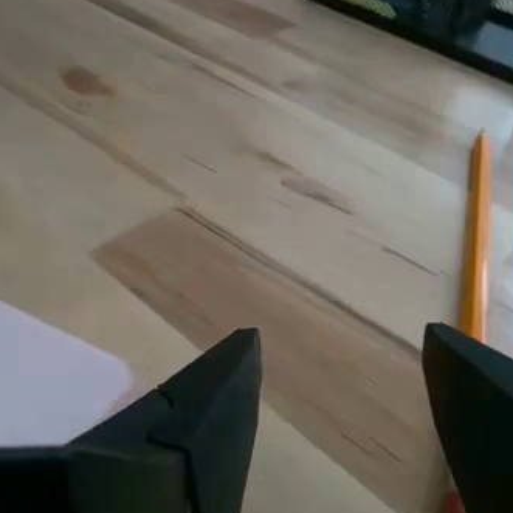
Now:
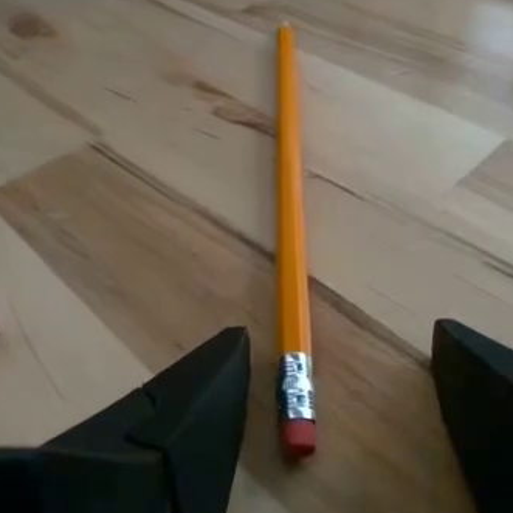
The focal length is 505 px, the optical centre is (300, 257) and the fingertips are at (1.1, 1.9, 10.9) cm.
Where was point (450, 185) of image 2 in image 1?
[499, 263]
